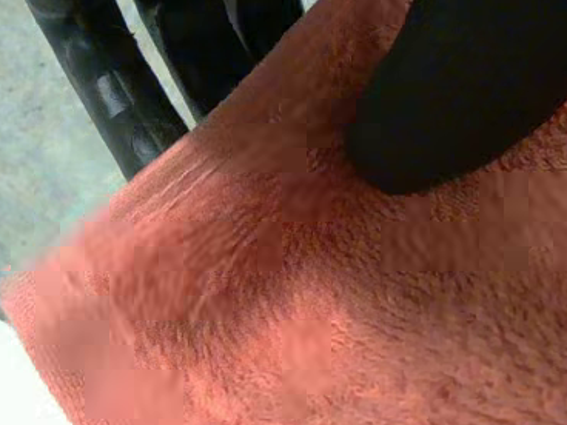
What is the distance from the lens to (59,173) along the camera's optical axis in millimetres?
518

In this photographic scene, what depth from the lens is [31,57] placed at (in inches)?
19.47

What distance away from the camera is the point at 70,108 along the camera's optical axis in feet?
1.664

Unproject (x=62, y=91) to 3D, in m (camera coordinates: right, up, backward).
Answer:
(-0.178, 0.098, -0.503)

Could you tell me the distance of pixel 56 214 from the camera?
526mm

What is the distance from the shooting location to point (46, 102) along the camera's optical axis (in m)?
0.504

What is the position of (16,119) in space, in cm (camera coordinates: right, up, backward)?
(-21.5, 7.6, -50.4)

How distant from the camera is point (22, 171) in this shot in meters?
0.514

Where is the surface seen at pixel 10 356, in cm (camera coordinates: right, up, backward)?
(-21.3, -11.3, -49.1)

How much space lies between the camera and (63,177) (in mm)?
520

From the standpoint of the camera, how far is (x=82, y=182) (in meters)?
0.522

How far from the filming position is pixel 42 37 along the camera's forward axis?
491 mm
